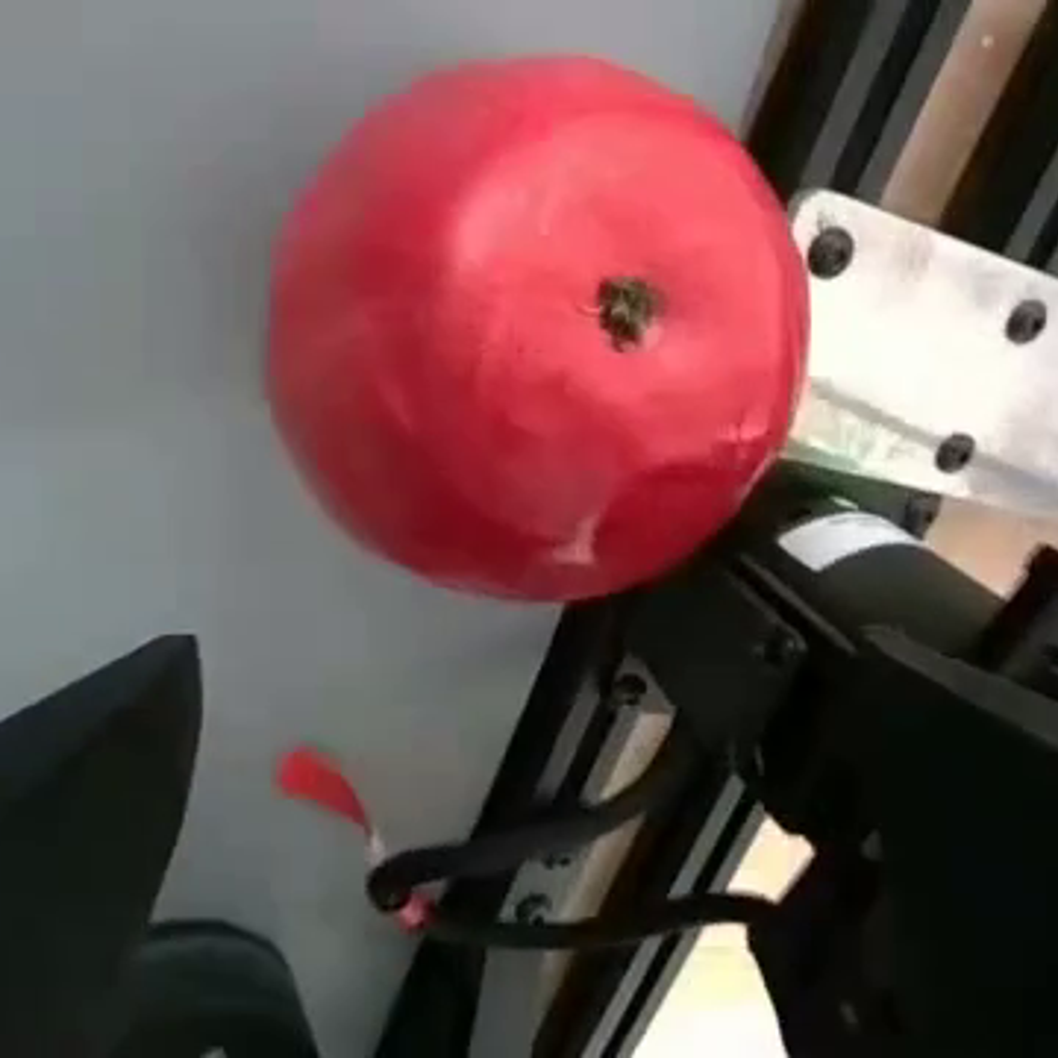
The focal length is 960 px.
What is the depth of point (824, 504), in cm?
18.3
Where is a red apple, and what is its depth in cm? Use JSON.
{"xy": [539, 327], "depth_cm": 11.4}
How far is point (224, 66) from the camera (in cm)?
15.4
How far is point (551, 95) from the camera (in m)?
0.118
